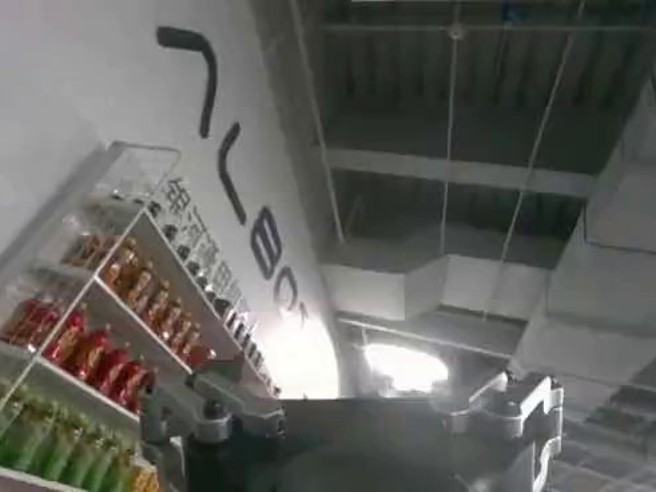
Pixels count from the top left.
[request] Of the surface at [205, 35] and the surface at [448, 154], which one is farther from the camera?
[reply] surface at [448, 154]
[request] Of the surface at [221, 52] and the surface at [340, 175], which one is farther from the camera?
[reply] surface at [340, 175]
[request] Of the surface at [631, 242] and the surface at [465, 210], which one is farther from the camera?
[reply] surface at [465, 210]
[request] Give me the direct distance from the surface at [340, 175] to the surface at [205, 35]. (Unit: cm) Roughly is fine.
[reply] 240
[request] Estimate the distance from the camera to the surface at [189, 206]. (Unit: cm) Roughly is fine.
[reply] 245
[request] Find the real distance, not the image one, between the surface at [221, 52] and the surface at [189, 206]. (Unit: cm) Roughly is fine.
[reply] 88
